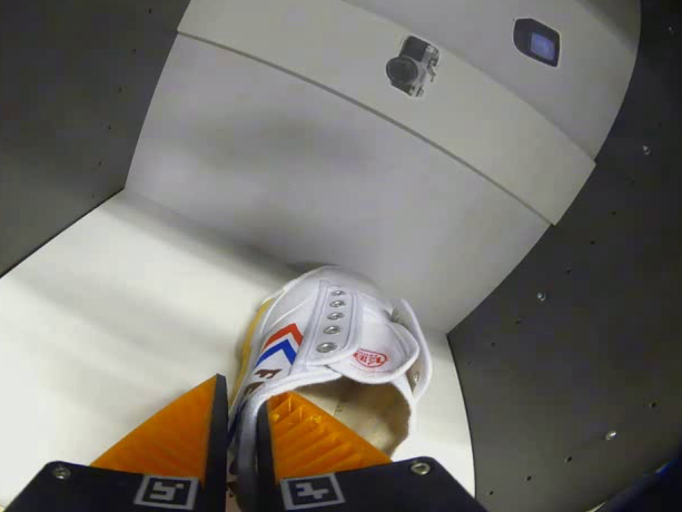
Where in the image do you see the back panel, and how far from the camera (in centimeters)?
[323,173], 26.4 centimeters

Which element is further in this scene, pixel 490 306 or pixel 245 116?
pixel 490 306

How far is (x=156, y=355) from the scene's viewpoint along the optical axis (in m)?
0.169

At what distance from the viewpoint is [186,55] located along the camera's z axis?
0.211m

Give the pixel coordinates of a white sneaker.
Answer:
(332,340)

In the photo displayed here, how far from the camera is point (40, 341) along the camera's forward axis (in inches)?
5.14

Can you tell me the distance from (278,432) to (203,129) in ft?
0.787

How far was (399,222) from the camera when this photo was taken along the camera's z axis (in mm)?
284

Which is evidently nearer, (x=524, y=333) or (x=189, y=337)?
(x=189, y=337)

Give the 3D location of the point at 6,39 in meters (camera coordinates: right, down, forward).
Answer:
(-0.118, -0.095, 0.067)

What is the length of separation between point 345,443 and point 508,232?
0.247 metres

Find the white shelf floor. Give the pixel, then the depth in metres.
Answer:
(77, 351), 0.141 metres

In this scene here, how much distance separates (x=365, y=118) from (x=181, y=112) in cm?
13.8

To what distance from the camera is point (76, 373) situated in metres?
0.132

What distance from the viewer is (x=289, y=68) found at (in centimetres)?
22.2

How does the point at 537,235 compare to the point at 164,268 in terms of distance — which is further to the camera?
the point at 537,235

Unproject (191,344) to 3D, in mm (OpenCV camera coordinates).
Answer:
(-81, 59, 188)

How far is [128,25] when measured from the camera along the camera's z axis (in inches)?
5.51

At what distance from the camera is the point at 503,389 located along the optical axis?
235mm

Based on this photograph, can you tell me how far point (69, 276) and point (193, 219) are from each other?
0.130 meters
